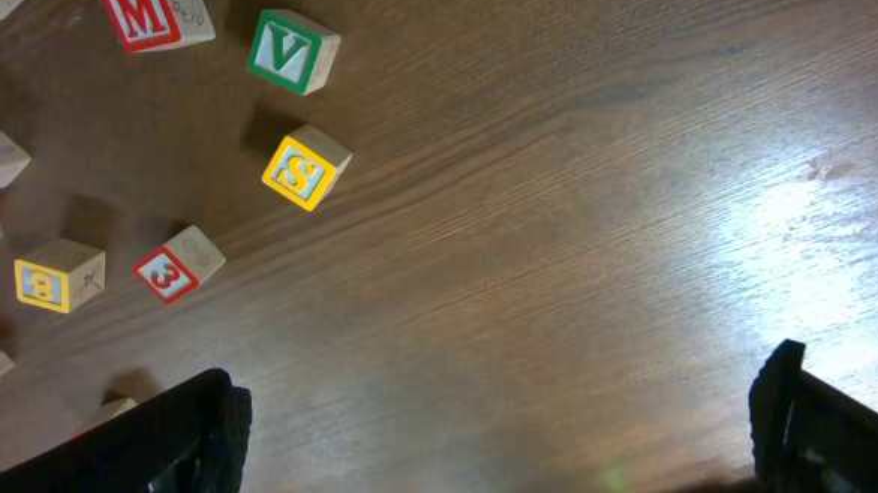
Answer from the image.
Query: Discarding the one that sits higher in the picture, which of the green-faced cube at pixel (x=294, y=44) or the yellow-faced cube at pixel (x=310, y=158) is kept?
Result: the yellow-faced cube
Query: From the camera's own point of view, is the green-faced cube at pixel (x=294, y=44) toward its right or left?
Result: left
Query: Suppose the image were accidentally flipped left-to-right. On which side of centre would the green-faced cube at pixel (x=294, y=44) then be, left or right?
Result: right
